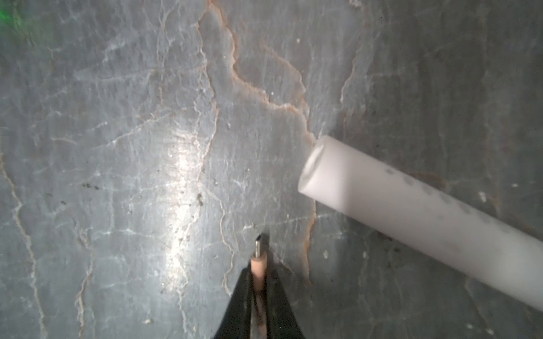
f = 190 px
How far off is the pink charging plug near column 258, row 263 from the hand's fingertips in cm?
The gap is 1.6 cm.
